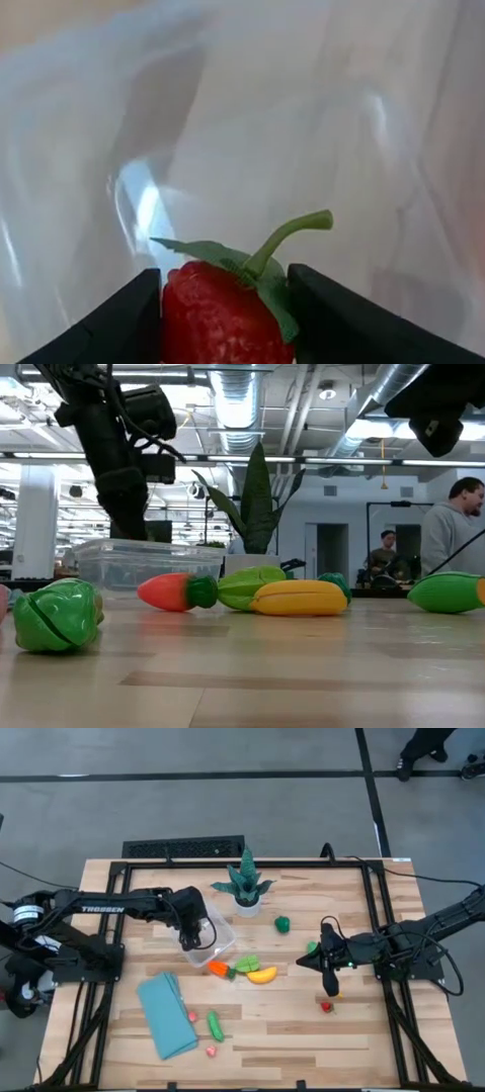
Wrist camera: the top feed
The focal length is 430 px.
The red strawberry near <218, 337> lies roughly 2.5cm from the fingertips.
